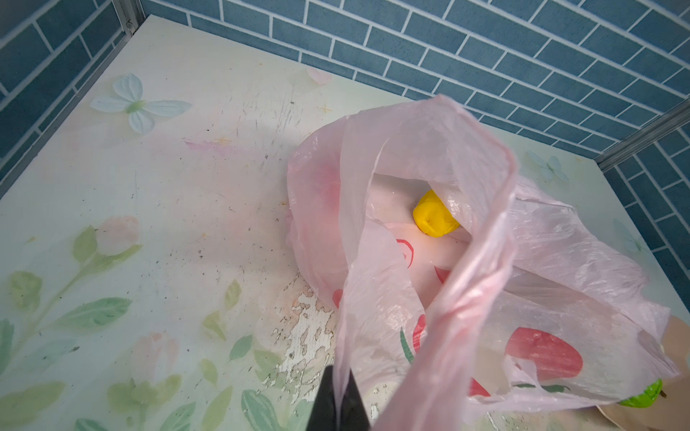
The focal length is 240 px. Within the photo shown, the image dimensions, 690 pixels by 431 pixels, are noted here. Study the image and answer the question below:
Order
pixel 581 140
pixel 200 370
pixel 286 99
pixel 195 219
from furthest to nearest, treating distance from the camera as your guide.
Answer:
pixel 581 140 → pixel 286 99 → pixel 195 219 → pixel 200 370

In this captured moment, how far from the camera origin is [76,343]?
0.22 meters

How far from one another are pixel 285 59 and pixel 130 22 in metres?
0.29

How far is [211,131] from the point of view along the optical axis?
0.37 meters

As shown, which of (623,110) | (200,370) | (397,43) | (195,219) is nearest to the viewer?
(200,370)

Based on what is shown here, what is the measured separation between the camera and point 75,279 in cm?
24.2

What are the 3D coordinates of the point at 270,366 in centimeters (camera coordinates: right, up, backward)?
(-6.9, -12.9, -25.5)

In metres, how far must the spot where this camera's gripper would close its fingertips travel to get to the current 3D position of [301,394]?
0.19

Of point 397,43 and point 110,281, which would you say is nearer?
point 110,281

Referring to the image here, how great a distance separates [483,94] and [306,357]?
2.156 feet

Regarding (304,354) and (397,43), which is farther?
(397,43)

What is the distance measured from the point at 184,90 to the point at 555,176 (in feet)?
2.67

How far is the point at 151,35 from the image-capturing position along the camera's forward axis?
0.43m

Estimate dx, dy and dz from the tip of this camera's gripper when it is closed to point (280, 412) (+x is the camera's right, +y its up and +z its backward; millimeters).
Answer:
(-54, -113, -145)

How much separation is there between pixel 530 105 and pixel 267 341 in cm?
76.1

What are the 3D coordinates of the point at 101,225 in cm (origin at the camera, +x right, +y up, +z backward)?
(-26.2, 1.1, -27.1)

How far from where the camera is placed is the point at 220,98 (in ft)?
1.33

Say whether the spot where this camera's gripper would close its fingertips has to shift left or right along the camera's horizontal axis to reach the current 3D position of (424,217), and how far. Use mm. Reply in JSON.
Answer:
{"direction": "right", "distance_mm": 136}

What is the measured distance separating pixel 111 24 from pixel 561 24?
834mm

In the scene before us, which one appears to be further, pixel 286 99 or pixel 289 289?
pixel 286 99

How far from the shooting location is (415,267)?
1.167ft

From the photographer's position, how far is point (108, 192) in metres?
0.29

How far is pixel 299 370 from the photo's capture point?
26.0 centimetres

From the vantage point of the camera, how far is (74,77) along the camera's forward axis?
386 mm

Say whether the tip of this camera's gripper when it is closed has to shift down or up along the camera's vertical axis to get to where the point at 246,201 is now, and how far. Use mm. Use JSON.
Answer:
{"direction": "up", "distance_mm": 94}

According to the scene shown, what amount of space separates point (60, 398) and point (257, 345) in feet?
0.53

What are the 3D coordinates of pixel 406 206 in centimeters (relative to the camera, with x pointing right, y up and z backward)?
(11.7, 4.3, -40.3)
